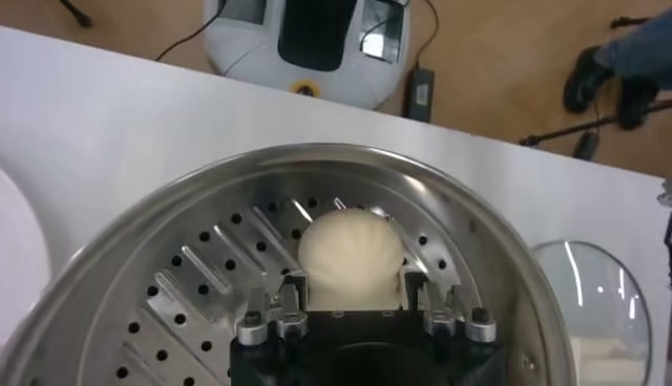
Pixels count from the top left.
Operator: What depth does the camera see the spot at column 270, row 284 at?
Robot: 23 centimetres
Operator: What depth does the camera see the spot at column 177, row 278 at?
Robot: 22 centimetres
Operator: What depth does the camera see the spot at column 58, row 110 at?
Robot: 33 centimetres
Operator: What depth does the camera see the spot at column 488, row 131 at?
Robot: 130 centimetres
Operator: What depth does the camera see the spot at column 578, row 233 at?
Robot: 48 centimetres
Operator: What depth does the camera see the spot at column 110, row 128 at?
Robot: 35 centimetres
